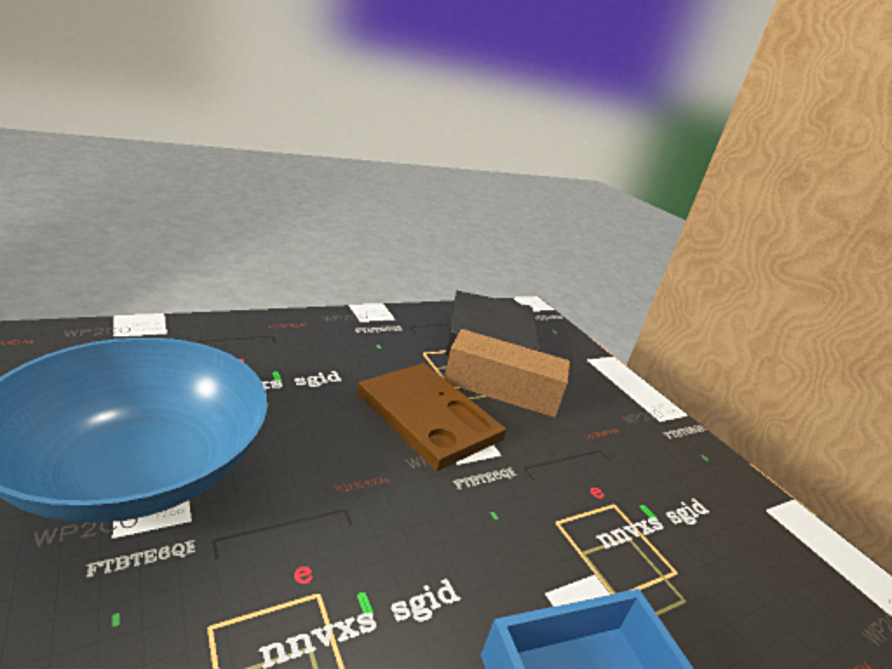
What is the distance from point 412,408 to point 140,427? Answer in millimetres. 195
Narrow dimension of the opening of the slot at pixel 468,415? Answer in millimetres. 19
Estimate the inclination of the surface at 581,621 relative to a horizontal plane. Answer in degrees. 90
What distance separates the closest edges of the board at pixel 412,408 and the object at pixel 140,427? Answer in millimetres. 99
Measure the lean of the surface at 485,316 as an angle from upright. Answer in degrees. 90
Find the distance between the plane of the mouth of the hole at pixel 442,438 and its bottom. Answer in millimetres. 6
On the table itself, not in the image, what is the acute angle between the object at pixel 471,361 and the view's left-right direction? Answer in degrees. 15
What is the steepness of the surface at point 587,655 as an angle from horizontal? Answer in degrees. 0
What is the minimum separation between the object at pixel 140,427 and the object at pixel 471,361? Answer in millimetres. 174
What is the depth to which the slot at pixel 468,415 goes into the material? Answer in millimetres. 5
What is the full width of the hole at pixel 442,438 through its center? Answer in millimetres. 22
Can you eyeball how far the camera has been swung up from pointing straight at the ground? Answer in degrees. 62
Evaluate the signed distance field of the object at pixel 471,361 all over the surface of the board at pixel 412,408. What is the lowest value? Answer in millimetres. 8
